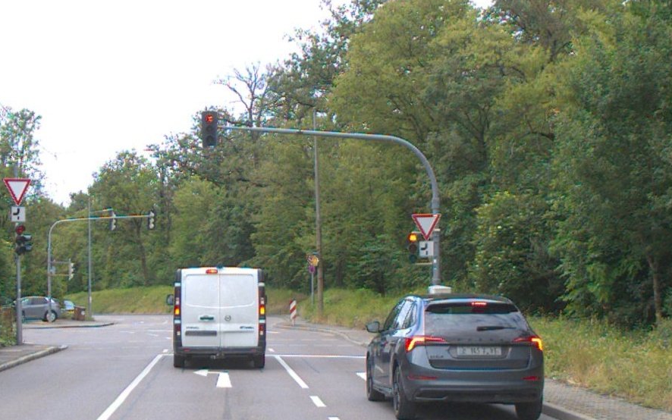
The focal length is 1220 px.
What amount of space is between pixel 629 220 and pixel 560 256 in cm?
774

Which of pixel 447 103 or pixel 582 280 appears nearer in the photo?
pixel 582 280

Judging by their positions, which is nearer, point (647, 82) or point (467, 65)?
point (647, 82)

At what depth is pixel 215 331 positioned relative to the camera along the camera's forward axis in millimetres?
23813

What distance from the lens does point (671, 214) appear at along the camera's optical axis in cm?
2971

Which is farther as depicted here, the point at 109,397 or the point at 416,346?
the point at 109,397

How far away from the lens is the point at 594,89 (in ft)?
98.6

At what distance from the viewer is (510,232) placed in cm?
3886

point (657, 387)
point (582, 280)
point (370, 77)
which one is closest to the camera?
point (657, 387)

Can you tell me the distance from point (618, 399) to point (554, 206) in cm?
1916

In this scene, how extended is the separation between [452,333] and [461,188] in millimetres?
29207

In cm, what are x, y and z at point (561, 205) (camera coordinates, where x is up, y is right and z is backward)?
(10, 609, -3389)

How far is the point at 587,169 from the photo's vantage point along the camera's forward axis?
29.4 metres

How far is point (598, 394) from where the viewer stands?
17443mm

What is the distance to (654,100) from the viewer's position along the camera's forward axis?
99.8 ft

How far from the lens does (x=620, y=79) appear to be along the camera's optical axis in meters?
29.5

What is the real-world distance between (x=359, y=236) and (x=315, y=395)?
44.0m

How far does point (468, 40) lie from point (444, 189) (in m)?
5.01

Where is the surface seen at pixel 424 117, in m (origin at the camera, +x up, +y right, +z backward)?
(3.62, 3.60, -51.21)

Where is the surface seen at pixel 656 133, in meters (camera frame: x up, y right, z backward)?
(1.67, 7.41, -29.28)

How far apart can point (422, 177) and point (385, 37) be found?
5782 mm

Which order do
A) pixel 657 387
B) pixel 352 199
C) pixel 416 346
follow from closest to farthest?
pixel 416 346 → pixel 657 387 → pixel 352 199

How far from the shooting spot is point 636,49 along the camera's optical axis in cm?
3067
